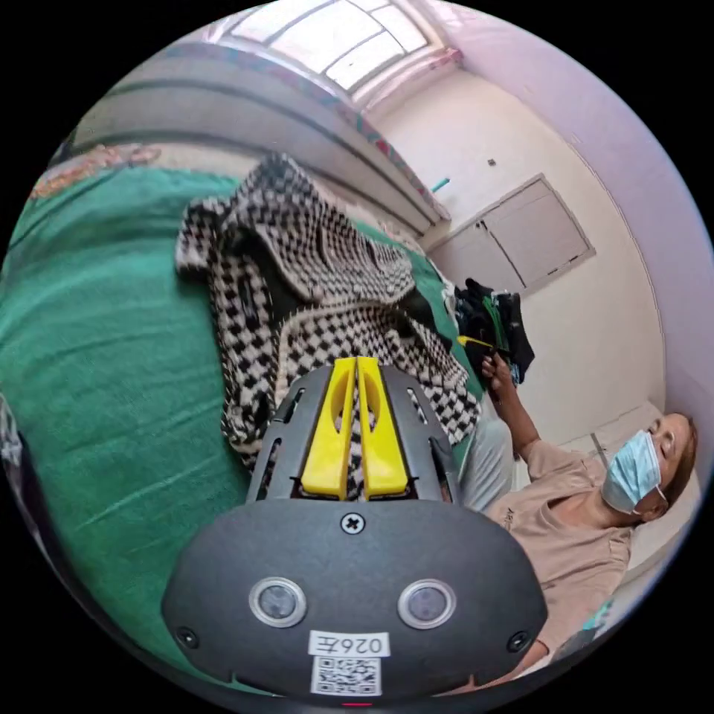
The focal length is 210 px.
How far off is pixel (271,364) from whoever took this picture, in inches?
8.2 inches.

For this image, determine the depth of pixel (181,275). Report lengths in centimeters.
17.5 centimeters.

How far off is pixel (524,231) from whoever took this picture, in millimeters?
1587 millimeters.

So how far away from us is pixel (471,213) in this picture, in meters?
1.846 meters.

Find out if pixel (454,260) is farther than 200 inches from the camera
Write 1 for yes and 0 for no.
0

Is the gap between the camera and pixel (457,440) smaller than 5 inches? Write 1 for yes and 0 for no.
0

